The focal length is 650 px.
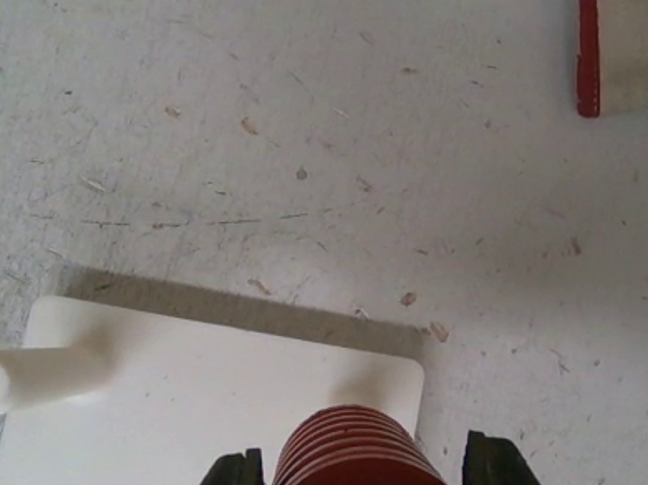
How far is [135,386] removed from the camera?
0.207m

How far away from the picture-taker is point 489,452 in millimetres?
83

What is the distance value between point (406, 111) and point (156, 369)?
0.120 m

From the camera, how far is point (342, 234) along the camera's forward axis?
216mm

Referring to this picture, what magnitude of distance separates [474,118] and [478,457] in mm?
160

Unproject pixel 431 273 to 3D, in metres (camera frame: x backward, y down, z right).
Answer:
(-0.215, 0.011, 0.036)

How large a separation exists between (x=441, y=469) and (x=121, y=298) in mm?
118

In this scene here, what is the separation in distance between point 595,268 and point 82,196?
6.87 inches

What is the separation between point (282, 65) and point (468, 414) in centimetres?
13.3

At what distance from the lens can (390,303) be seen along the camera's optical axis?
0.213 metres

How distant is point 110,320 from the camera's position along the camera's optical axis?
0.688 ft

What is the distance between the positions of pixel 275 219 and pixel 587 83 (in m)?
0.116

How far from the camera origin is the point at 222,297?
8.34 inches

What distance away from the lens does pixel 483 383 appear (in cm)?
21.0

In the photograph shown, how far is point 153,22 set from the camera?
22.4 centimetres

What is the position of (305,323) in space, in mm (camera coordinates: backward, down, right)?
(-211, 27, -6)

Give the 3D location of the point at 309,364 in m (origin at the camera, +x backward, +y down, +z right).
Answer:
(-0.210, 0.040, -0.005)

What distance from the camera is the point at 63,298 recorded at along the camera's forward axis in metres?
0.210

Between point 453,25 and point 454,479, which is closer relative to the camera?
point 454,479
